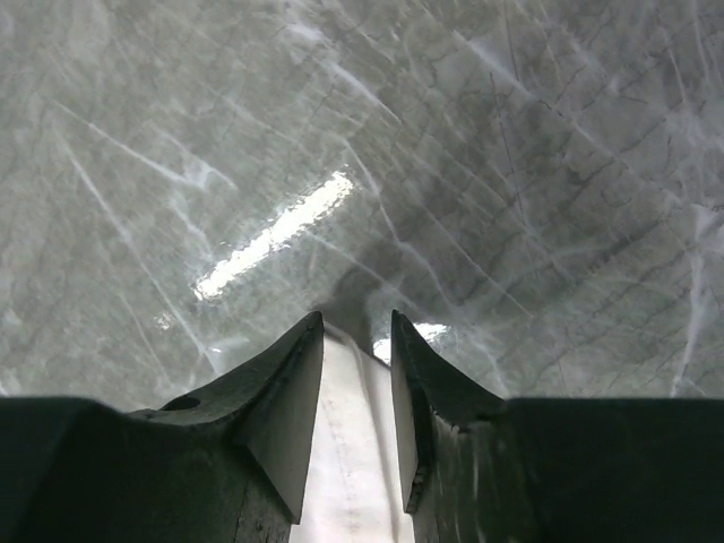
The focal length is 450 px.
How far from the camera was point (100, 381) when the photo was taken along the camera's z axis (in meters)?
0.20

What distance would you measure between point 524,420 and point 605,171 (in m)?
0.12

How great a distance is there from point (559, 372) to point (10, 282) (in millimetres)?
222

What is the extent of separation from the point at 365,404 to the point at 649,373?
100mm

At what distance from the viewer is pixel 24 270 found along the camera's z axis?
18.2 centimetres

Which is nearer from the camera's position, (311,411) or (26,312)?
(311,411)

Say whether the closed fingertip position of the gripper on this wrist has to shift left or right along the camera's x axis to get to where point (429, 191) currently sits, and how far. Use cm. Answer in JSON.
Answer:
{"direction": "right", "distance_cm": 2.3}

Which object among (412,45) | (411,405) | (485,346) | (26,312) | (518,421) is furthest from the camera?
(26,312)

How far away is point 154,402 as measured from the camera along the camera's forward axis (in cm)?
19.7

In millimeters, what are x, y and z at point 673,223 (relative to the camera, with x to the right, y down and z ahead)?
(88, -13, 128)

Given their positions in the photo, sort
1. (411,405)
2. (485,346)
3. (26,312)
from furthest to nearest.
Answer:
(26,312)
(485,346)
(411,405)

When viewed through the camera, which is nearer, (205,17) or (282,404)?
(282,404)

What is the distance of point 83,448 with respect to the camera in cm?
3.5

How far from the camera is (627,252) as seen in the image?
0.437 feet

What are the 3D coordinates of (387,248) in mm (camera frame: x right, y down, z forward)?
(5, -7, 148)

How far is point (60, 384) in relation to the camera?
20.4cm

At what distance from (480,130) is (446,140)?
1.0 cm

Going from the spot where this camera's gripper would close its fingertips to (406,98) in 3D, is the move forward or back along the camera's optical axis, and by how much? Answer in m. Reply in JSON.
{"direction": "back", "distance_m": 0.020}

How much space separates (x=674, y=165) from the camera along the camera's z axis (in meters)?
0.12

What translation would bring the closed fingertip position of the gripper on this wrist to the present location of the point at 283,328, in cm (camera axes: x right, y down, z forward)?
(-2.8, 0.4, 1.9)

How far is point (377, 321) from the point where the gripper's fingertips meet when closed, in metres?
0.01

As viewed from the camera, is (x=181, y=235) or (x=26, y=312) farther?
(x=26, y=312)

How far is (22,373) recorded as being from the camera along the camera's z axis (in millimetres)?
206

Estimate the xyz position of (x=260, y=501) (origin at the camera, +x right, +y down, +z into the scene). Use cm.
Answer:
(-1.9, 4.0, 7.5)

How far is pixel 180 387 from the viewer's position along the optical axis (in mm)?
190

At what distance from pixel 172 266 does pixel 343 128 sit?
0.277ft
